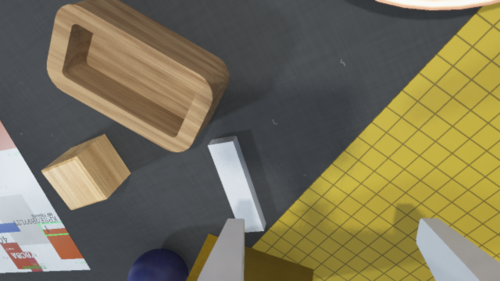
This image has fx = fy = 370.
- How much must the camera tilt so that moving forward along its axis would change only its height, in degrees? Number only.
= 31
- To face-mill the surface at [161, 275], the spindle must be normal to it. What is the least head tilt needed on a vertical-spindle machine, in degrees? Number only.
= 64
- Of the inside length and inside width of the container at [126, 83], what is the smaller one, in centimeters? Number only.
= 2.9
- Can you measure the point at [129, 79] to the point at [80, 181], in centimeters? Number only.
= 6.6
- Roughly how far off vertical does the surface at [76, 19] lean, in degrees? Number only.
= 90
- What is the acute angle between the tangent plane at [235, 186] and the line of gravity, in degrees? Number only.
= 90
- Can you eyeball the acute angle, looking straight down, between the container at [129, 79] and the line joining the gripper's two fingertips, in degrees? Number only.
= 27
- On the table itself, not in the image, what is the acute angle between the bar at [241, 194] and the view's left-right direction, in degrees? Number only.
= 73
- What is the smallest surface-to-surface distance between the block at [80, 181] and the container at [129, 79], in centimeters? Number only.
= 3.4
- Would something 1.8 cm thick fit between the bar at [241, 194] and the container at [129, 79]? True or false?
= False
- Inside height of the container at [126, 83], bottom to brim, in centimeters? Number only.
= 2.0
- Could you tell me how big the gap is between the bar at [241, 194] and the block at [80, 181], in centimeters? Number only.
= 6.2
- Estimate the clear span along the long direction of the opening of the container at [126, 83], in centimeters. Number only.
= 6.4
